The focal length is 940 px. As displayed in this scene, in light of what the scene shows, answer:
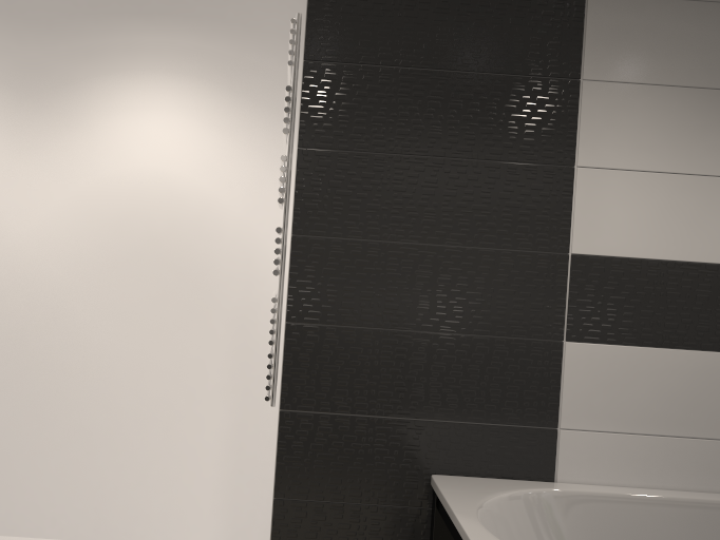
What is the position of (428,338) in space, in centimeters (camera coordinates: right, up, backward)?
(22, -22, -302)

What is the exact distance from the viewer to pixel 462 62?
118 inches

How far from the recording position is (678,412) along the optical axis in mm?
3084

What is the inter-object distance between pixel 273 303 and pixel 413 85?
0.83m

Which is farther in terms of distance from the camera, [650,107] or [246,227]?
[246,227]

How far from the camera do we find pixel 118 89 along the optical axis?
4089 mm

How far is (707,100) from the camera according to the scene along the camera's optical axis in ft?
10.1

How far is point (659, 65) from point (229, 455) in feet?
7.92

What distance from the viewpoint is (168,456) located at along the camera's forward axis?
4.15 m

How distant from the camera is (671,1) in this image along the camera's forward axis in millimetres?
3046

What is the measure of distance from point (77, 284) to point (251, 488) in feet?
3.93

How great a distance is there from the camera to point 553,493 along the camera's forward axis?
9.71 feet

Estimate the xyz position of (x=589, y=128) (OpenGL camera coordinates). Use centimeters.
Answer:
(73, 46, -304)

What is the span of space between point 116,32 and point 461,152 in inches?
74.8

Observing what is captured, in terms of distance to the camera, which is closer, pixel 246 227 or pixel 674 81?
pixel 674 81

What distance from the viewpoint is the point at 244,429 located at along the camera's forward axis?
4174mm

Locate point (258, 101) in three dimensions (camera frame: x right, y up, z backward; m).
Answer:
(-0.46, 0.75, -4.14)

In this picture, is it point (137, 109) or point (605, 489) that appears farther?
point (137, 109)

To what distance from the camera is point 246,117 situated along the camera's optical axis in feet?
13.6

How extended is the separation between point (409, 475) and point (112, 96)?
218 cm

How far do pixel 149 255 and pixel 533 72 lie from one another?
194 centimetres
